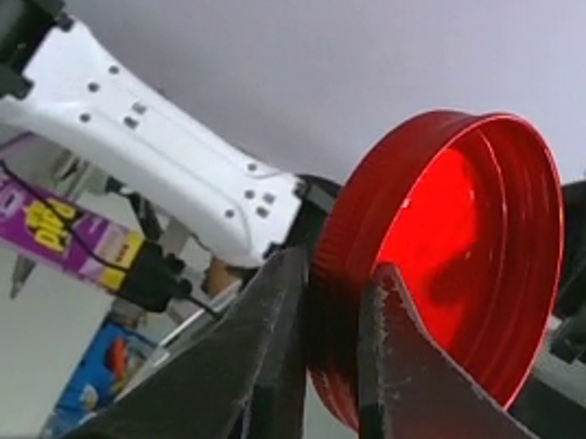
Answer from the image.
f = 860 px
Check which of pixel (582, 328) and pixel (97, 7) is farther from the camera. Pixel (97, 7)
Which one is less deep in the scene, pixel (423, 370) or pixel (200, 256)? Pixel (423, 370)
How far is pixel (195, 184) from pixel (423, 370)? 0.447 m
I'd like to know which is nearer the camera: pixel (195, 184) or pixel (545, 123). Pixel (195, 184)
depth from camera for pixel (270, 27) 0.786 m
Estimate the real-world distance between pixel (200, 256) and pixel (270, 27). 0.249 m
